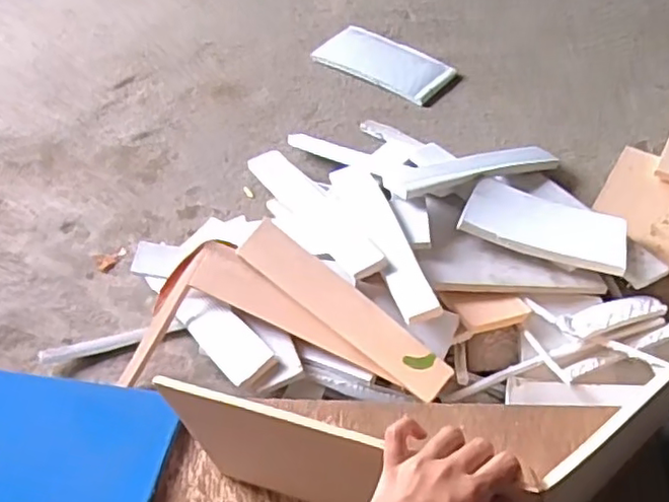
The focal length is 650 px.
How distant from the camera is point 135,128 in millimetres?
1115

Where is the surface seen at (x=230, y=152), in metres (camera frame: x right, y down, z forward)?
(-0.165, -0.157, 1.041)

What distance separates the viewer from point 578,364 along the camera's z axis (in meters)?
0.701

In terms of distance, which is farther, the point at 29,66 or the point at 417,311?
the point at 29,66

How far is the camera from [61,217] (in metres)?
0.985

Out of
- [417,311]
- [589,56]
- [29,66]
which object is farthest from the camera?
[29,66]

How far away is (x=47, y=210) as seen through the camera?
3.275 feet

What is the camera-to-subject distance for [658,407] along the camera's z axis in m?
0.630

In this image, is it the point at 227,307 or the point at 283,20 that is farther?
the point at 283,20

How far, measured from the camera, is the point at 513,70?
1.130 m

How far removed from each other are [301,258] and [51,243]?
0.423 metres

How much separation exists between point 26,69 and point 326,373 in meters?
0.911

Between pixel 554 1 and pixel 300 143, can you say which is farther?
pixel 554 1

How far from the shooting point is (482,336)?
0.747 meters

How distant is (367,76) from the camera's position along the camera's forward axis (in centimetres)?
113.6

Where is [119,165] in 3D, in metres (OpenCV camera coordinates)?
(-0.344, -0.136, 1.055)

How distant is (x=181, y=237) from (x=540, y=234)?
1.630 ft

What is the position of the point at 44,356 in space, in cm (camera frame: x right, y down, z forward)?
(-35.7, 13.0, 81.4)

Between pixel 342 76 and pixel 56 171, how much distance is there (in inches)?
19.83

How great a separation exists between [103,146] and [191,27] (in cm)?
35.5

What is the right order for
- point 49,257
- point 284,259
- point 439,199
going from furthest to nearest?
point 49,257, point 439,199, point 284,259

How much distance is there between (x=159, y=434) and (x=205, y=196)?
41.9 centimetres

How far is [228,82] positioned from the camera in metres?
1.171
